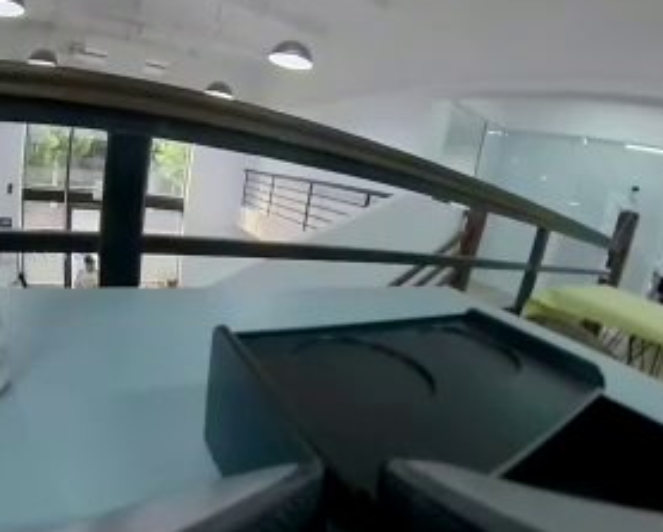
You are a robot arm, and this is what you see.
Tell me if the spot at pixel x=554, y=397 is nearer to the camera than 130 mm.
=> no
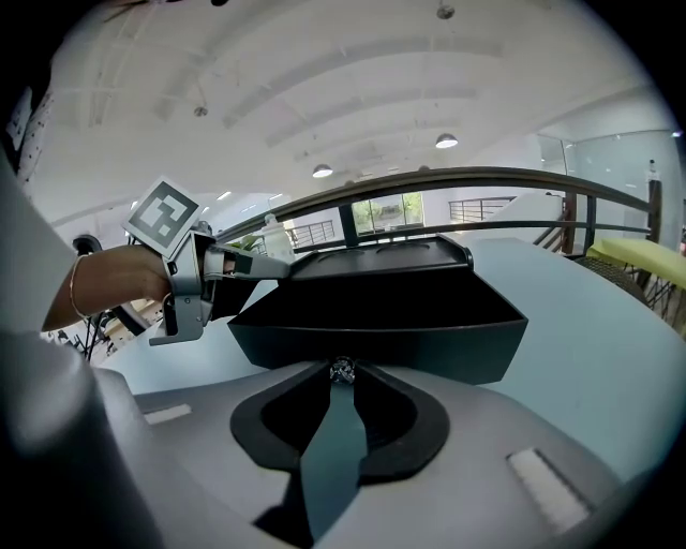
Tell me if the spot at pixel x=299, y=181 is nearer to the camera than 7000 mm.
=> yes
